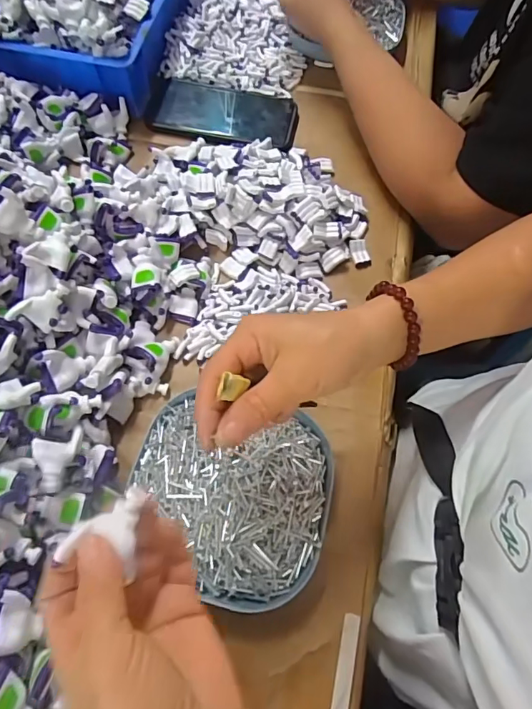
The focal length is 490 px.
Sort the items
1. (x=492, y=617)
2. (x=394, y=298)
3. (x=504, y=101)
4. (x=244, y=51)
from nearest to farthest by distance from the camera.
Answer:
(x=492, y=617) < (x=394, y=298) < (x=504, y=101) < (x=244, y=51)

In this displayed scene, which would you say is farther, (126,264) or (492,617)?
(126,264)

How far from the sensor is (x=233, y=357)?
0.272m

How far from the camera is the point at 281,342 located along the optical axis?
272mm

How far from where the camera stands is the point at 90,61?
473 mm

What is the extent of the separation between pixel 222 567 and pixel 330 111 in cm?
48.0

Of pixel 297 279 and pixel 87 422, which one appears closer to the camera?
pixel 87 422

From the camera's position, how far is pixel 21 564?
0.335 metres

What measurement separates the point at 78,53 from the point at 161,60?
0.404 feet

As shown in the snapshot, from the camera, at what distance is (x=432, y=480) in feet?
1.173

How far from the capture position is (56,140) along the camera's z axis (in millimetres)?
495

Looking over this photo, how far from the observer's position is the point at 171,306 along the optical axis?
440 millimetres

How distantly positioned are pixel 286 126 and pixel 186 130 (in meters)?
0.113

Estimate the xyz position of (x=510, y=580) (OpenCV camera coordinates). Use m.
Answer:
(0.111, 0.100, 0.234)

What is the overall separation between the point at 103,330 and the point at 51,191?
135 mm

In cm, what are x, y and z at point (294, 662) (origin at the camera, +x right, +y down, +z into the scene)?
(1.9, 20.3, 35.8)

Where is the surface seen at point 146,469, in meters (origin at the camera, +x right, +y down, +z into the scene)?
(-0.086, 0.079, 0.365)

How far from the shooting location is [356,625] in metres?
0.362

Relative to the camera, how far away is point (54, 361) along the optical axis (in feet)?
1.220

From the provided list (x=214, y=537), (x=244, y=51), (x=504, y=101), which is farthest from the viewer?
(x=244, y=51)

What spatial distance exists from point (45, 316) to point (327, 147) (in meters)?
0.349

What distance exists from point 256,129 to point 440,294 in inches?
13.18

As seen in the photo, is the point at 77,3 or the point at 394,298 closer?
the point at 394,298
